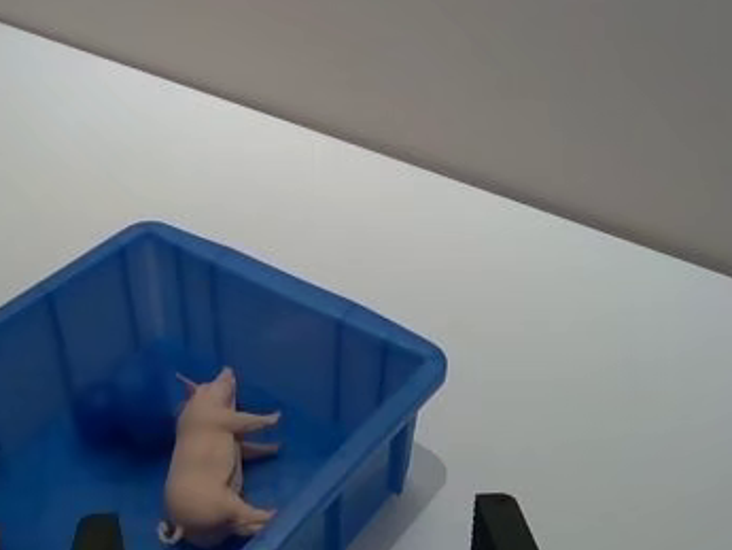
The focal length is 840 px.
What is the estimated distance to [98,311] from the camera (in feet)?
1.313

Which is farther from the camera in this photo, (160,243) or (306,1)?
(306,1)

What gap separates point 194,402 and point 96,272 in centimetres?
8.0

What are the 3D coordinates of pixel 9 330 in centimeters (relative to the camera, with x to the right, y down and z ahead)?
(-15.8, 2.4, 35.6)

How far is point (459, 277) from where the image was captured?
509 mm

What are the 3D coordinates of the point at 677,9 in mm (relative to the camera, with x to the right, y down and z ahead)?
(166, -142, 476)

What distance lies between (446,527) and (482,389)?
8.9 centimetres

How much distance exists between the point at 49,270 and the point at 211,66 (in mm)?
265

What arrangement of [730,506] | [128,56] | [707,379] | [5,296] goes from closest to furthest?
1. [730,506]
2. [707,379]
3. [5,296]
4. [128,56]

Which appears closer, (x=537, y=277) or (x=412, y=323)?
(x=412, y=323)

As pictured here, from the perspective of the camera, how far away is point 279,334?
0.392 m

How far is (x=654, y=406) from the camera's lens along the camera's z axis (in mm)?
430

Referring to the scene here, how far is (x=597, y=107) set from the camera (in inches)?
20.79

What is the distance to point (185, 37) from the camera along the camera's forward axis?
697mm

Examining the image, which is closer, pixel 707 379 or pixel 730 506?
pixel 730 506

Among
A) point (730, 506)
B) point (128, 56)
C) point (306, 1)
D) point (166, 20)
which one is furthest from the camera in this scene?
point (128, 56)

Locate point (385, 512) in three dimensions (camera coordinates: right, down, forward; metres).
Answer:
(0.008, 0.105, 0.369)

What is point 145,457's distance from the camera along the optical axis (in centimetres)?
38.1

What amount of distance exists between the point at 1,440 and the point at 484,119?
0.368m

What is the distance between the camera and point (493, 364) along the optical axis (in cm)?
45.1

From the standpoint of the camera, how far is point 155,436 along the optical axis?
1.282 ft

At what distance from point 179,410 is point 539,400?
0.181 metres

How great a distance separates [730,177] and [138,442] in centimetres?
36.1
